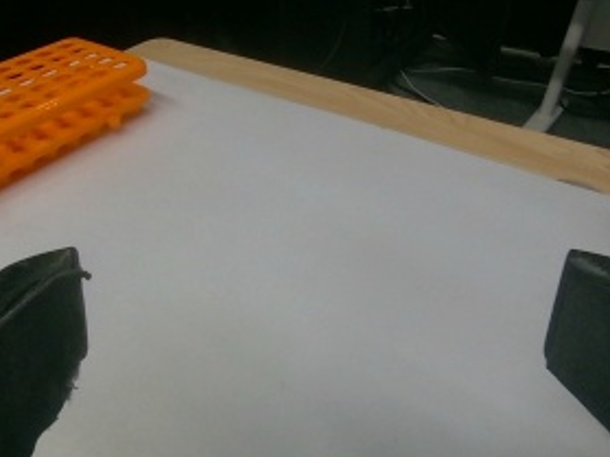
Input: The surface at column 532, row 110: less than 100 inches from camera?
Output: Yes.
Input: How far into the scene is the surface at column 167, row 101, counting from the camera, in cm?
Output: 46.1 centimeters.
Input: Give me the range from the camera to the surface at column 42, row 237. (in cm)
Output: 31.4 centimeters.
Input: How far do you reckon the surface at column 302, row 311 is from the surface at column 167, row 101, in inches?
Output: 11.6 inches.
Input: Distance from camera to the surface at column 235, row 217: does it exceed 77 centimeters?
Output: No.
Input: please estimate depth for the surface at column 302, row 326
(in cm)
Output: 25.7 centimeters.
